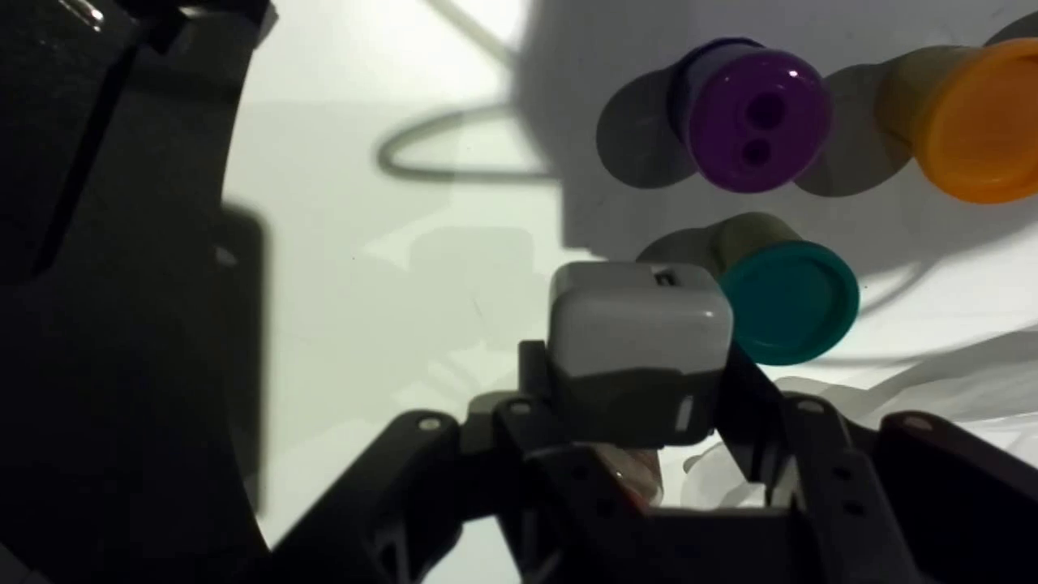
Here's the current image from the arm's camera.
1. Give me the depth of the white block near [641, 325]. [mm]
It's 148 mm away.
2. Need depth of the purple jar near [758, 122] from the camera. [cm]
The purple jar near [758, 122] sits about 18.5 cm away.
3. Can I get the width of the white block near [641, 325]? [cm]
I'd put it at 4.6 cm.
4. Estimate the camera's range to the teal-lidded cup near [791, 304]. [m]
0.225 m or so.
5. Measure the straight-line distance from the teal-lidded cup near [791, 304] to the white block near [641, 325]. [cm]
I get 10.6 cm.
